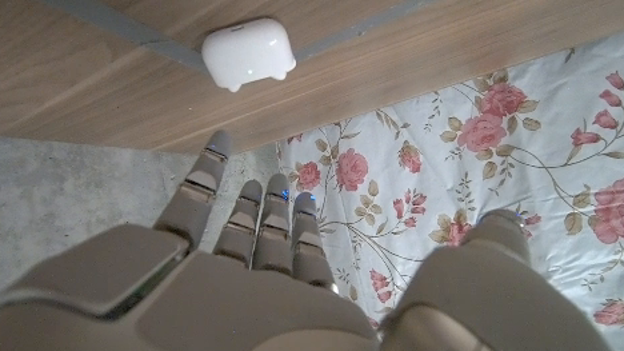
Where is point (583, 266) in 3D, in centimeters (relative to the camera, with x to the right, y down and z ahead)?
(37.3, 11.7, 40.7)

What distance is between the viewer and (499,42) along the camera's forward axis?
32.3cm

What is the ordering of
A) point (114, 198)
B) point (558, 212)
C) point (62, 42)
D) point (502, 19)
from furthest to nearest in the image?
point (558, 212) > point (114, 198) > point (502, 19) > point (62, 42)

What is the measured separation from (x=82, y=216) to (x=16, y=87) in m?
0.169

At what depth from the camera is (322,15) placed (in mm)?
212

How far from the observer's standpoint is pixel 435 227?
1.598 feet

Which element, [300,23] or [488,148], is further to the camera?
[488,148]

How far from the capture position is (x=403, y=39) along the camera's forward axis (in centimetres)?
27.1

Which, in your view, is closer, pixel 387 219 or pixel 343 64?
pixel 343 64

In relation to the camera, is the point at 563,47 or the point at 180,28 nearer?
the point at 180,28

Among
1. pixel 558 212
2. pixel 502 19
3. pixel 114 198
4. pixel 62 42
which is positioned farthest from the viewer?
pixel 558 212

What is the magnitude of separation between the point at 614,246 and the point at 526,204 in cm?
11.0

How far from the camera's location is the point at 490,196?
45.4 cm

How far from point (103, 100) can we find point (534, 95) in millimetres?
517

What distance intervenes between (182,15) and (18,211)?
0.869 feet

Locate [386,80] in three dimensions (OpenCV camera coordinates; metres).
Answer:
(0.086, -0.101, 0.360)

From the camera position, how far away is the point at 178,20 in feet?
0.600

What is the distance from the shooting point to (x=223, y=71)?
204 millimetres

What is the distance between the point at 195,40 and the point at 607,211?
1.709ft

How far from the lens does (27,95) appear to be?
22.5 cm

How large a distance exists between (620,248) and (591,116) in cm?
16.5

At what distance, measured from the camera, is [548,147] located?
16.53 inches

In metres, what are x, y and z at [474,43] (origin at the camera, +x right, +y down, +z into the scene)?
(0.162, -0.120, 0.312)
